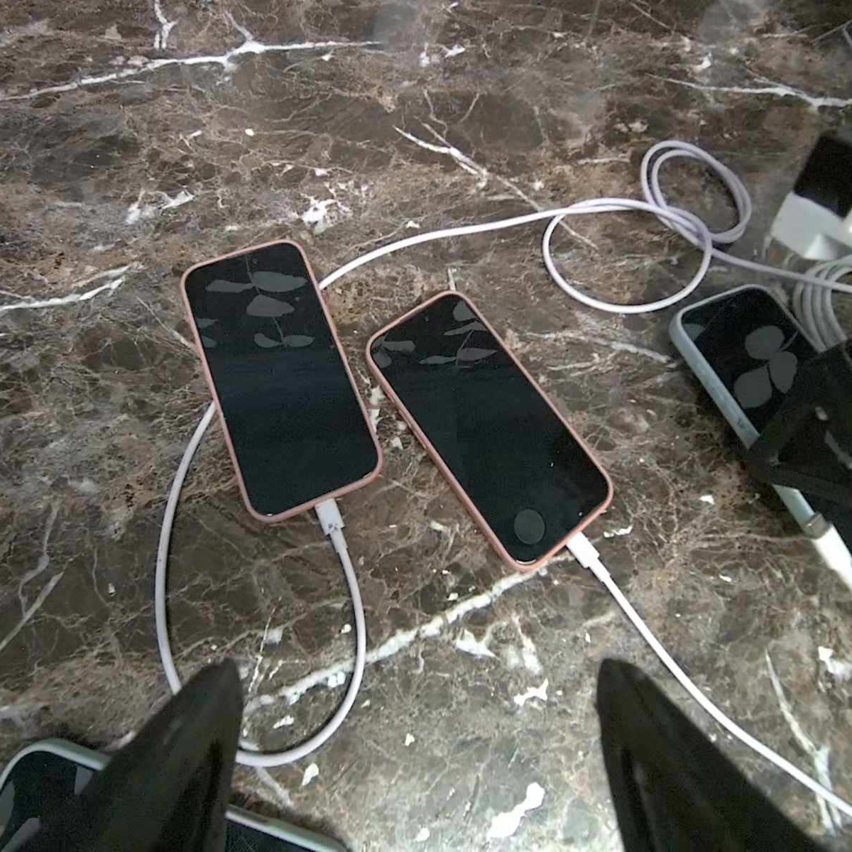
[INFO] the pink-cased phone seen at <445, 294> side relative to gripper (left/right): right
[INFO] the pink-cased phone seen at <445, 294> ahead of fingertips along the gripper's axis: 23.1cm
[INFO] the pink-cased phone seen at <445, 294> height off gripper centerline, wrist view: 1.6cm up
